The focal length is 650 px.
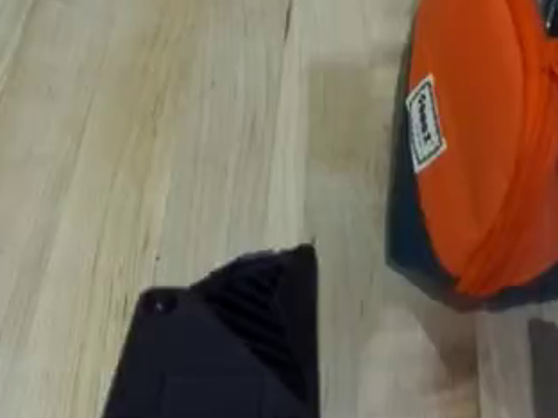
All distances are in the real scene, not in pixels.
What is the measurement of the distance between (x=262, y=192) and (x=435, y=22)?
4.16 inches

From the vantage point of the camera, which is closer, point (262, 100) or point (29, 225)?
point (29, 225)

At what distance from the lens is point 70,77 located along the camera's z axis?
1.099ft

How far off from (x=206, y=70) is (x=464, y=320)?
177mm

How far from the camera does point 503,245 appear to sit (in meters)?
0.228

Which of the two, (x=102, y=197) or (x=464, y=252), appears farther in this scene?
(x=102, y=197)

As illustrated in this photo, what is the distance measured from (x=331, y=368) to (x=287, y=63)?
0.160 m

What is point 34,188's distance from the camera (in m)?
0.304

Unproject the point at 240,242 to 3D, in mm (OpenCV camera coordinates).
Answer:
(-17, 15, 288)

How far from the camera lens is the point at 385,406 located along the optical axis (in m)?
0.251

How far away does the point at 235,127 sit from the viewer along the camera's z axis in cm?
31.7

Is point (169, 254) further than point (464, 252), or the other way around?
point (169, 254)

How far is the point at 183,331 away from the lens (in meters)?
0.106

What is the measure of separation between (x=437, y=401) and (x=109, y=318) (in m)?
0.136

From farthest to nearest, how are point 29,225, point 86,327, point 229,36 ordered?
point 229,36, point 29,225, point 86,327

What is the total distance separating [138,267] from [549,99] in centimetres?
17.7

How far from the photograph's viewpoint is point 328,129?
1.036 feet

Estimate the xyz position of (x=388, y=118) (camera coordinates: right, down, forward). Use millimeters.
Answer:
(55, -45, 319)

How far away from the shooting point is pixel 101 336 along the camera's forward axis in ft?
0.882

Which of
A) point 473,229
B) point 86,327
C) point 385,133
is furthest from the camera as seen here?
point 385,133

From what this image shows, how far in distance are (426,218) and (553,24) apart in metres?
0.119

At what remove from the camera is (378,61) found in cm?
33.6

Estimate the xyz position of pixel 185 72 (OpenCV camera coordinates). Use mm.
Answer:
(-47, -69, 335)
